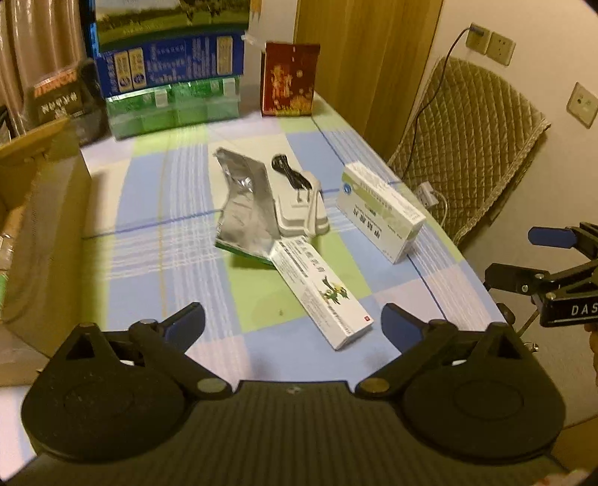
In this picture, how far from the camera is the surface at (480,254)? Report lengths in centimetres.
80.2
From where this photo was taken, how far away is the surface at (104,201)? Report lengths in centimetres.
34.7
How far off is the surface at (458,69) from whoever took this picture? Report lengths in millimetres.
601
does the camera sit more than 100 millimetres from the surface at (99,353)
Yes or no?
no
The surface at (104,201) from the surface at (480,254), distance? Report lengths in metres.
1.037
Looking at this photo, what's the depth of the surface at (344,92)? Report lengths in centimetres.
79.0
